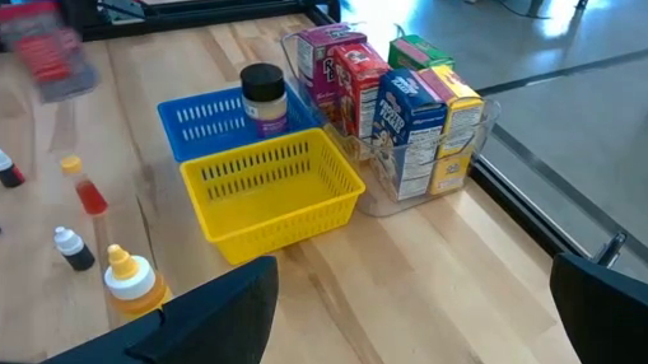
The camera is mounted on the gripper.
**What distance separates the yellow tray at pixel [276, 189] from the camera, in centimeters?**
roughly 46.8cm

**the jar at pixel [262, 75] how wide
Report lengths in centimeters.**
roughly 4.2cm

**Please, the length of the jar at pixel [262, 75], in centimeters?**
roughly 7.5cm

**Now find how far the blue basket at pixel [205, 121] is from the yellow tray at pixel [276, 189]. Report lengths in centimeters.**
roughly 13.1cm

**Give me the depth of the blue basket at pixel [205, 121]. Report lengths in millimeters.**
roughly 500mm

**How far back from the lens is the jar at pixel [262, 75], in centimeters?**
roughly 42.4cm

